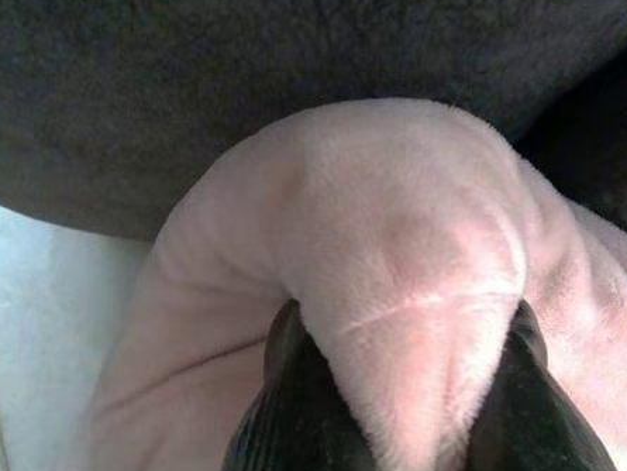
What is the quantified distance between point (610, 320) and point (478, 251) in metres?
0.06

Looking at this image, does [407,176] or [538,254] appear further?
[538,254]

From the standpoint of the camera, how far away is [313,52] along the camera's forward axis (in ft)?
0.32

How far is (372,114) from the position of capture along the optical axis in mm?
78

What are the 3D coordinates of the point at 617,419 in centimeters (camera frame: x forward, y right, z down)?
(10.3, 5.9, 3.5)

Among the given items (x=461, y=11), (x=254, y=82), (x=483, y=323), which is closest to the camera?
(x=483, y=323)

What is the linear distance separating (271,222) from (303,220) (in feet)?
0.04

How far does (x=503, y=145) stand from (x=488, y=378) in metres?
0.04

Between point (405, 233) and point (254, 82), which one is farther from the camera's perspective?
point (254, 82)

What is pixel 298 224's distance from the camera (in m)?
0.07

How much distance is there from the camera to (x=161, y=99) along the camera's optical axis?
125mm

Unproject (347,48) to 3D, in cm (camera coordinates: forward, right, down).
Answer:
(9.6, 0.6, -3.1)

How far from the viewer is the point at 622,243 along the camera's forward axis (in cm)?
11.5

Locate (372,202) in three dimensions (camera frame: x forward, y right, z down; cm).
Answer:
(6.4, 0.7, -0.4)

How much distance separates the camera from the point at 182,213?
0.11 m

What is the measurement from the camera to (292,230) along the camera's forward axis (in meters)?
0.07

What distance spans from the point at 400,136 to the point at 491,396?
1.34 inches

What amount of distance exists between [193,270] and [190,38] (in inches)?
1.60

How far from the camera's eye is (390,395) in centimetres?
5.6

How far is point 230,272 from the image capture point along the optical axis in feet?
0.33

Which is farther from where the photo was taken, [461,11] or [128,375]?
[128,375]

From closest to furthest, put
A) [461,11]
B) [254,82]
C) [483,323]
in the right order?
[483,323], [461,11], [254,82]
